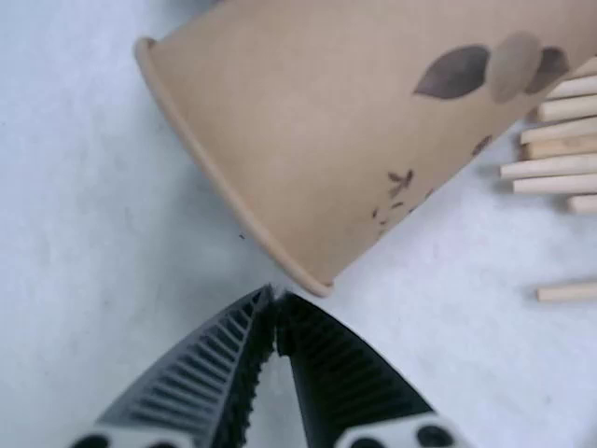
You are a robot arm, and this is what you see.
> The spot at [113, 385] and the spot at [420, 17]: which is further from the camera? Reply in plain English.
The spot at [113, 385] is the more distant one.
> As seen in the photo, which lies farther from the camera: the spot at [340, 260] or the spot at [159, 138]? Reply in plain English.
The spot at [159, 138] lies farther out.
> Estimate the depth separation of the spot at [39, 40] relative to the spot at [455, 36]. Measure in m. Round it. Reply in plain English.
Looks like 0.08 metres.
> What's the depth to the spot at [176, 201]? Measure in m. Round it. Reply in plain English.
About 0.14 metres.
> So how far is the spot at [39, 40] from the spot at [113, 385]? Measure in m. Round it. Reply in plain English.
It comes to 0.13 metres.
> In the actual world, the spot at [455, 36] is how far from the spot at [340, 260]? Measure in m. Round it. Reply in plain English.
I get 0.05 metres.
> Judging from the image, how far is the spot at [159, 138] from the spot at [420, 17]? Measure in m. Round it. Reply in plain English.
Around 0.10 metres, point to point.
